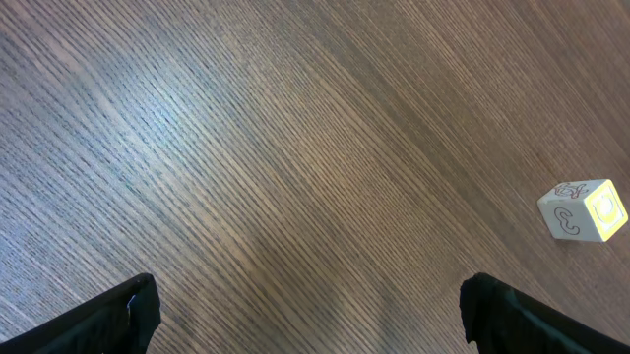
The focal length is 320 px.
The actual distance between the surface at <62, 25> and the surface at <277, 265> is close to fifteen centimetres.
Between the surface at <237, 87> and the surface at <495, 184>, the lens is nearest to the surface at <237, 87>.
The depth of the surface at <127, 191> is fifteen centimetres.
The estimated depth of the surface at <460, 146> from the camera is twenty-one centimetres.
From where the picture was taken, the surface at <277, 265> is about sixteen centimetres away.
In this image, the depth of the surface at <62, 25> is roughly fifteen centimetres.
